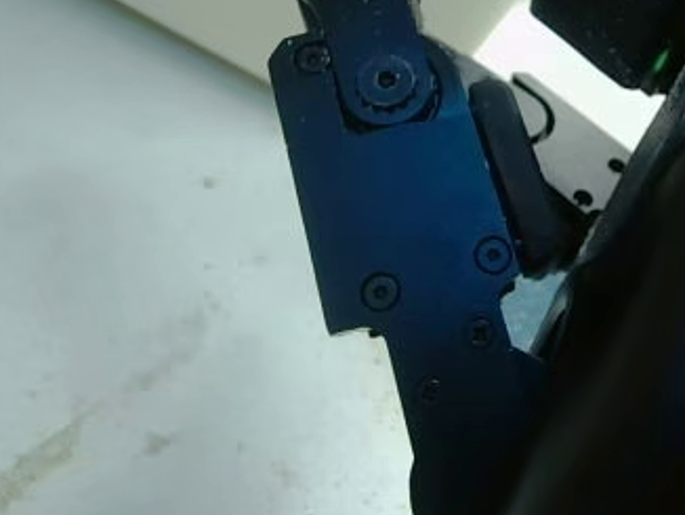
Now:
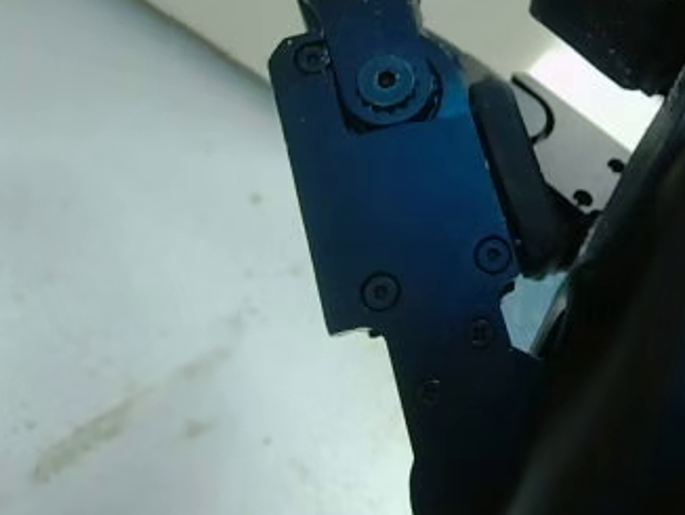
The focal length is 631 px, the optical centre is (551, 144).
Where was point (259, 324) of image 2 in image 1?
[222, 320]
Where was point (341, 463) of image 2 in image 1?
[327, 460]
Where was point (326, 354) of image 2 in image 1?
[303, 346]
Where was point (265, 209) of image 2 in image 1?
[219, 192]
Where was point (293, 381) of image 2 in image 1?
[266, 378]
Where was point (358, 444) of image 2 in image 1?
[344, 438]
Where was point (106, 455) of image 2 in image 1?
[57, 483]
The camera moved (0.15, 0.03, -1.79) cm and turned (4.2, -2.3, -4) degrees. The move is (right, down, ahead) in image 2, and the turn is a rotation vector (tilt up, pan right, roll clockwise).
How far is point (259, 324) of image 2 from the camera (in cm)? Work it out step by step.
In image 1: (222, 320)
Lens distortion: small
With the camera's turn undone = (222, 320) rotated by (-4.2, 2.3, 4) degrees = (234, 344)
Parallax in x = 234 - 259 = -25 px
Pixels from centre = 234 - 551 = -317 px
Depth = (focal length * move right - pixels from centre * move ahead) / parallax = (631 * 0.15 - (-317) * (-1.79)) / (-25) = (94.65 - 567.43) / (-25) = -472.78 / (-25) = 18.9 cm
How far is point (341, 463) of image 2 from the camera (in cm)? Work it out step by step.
In image 1: (327, 460)
Lens distortion: small
With the camera's turn undone = (327, 460) rotated by (-4.2, 2.3, 4) degrees = (323, 499)
Parallax in y = 499 - 463 = 36 px
Pixels from centre = 499 - 144 = 355 px
Depth = (focal length * move down - pixels from centre * move ahead) / parallax = (631 * 0.03 - 355 * (-1.79)) / 36 = (18.93 - (-635.45)) / 36 = 654.38 / 36 = 18.2 cm
